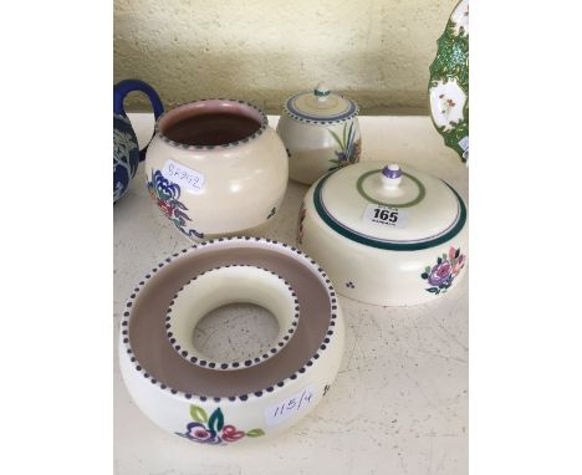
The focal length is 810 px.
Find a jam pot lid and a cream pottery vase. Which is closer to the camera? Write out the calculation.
Jam pot lid: at (389, 207), depth ≈ 78.7 cm
Cream pottery vase: at (231, 384), depth ≈ 67.5 cm
Compare the depths: 67.5 < 78.7
Closer: cream pottery vase
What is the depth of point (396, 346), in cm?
75.6
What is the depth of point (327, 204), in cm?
80.1
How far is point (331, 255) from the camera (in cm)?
78.3
